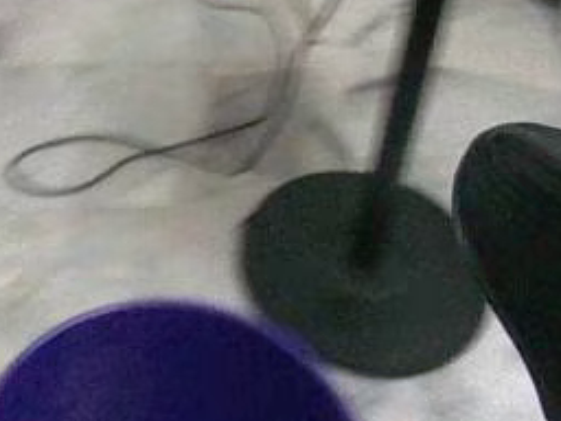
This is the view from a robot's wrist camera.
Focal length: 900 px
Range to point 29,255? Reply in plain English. Point 29,255 appears at a camera distance of 1033 mm.
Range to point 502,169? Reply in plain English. Point 502,169 appears at a camera distance of 98 mm.
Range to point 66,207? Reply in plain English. Point 66,207 appears at a camera distance of 1089 mm.
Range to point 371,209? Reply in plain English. Point 371,209 appears at a camera distance of 956 mm.
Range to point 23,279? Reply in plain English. Point 23,279 appears at a camera distance of 1007 mm.
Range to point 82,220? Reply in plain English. Point 82,220 appears at a camera distance of 1078 mm.
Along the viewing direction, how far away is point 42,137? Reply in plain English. Point 42,137 lies at roughly 1167 mm from the camera.
